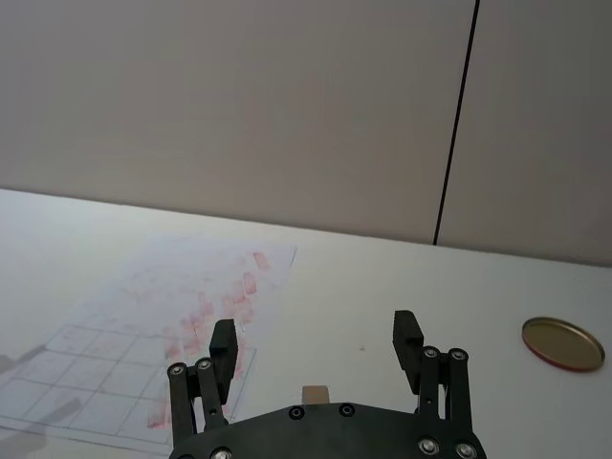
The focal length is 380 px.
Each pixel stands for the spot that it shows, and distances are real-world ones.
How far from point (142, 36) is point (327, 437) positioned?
23.28 inches

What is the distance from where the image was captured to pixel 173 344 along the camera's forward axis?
373 mm

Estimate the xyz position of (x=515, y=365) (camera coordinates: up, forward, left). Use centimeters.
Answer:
(-13.5, 37.0, -20.6)

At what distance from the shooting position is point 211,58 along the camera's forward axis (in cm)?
52.1

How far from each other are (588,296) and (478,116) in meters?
0.263

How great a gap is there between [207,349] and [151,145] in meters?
0.366

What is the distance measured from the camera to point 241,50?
20.00 inches

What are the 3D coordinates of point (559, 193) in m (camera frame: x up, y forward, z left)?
(0.047, 0.483, -0.327)

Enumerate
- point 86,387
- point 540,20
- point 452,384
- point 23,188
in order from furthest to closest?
point 23,188 → point 540,20 → point 86,387 → point 452,384

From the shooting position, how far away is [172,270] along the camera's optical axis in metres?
0.470

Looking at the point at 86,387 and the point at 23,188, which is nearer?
the point at 86,387

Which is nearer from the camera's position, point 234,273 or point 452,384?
point 452,384

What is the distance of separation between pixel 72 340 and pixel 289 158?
0.348 m

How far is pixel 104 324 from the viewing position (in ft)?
1.282

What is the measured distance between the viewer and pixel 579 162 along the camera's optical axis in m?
0.464

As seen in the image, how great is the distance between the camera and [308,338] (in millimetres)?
390

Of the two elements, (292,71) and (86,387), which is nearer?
(86,387)

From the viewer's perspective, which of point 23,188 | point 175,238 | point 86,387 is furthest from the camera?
point 23,188

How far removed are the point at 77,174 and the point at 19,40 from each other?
0.206 metres

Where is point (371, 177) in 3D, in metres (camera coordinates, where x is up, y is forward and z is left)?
(0.074, 0.533, -0.090)

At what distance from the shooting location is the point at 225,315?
410 millimetres

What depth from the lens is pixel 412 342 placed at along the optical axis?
16.0cm

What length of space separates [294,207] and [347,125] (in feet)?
0.478
